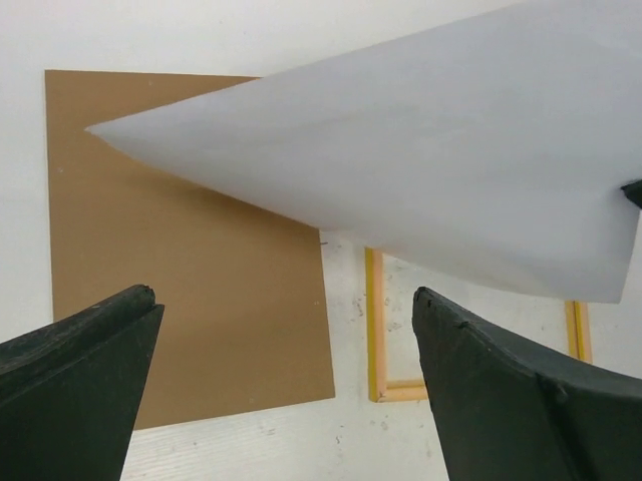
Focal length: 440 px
1. How far does the surface at x=490, y=186 lie from the point of view of this shot?
a. 26.2 inches
b. 2.9 inches
c. 6.1 inches
d. 12.6 inches
d
2. In this picture, how far from the camera is the surface at x=195, y=25?
a. 44.3 inches
b. 21.0 inches
b
3. How far from the camera would you say the surface at x=33, y=459 is?
a. 5.3 inches
b. 3.0 inches
b
4. How far does the surface at x=373, y=432 lie from the point of view of this shot?
a. 11.4 inches
b. 21.1 inches
b
5. Depth estimate for the surface at x=178, y=346, please.
a. 9.4 inches
b. 18.8 inches
b
6. Looking at this photo, what's the depth of the surface at x=576, y=399?
a. 2.4 inches
b. 5.2 inches
a
7. What's the depth of the surface at x=278, y=461 in this frame?
a. 34.1 inches
b. 11.2 inches
c. 59.4 inches
d. 19.5 inches
d
8. The surface at x=490, y=186 is how far from the surface at x=178, y=346?
a. 99.1 inches
b. 14.2 inches
c. 51.8 inches
d. 27.1 inches
b
